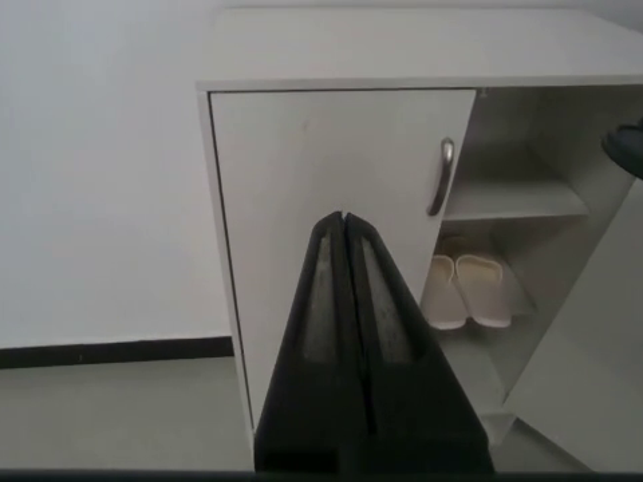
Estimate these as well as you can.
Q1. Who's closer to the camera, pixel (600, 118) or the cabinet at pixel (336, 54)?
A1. the cabinet at pixel (336, 54)

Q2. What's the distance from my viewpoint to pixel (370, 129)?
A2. 0.39 m

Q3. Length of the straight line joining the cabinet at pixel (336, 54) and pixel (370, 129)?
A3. 0.08 m

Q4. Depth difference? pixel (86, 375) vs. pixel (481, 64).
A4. 0.55 m

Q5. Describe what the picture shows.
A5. A dark gripper points toward a white cabinet with one side closed and the other open, where a pair of pale slippers sits on a shelf.

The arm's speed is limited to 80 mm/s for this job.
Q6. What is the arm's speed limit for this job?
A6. 80 mm/s

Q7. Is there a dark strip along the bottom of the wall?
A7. Yes, a dark strip runs along the bottom of the wall.

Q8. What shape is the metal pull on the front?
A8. It is a slim, curved bar.

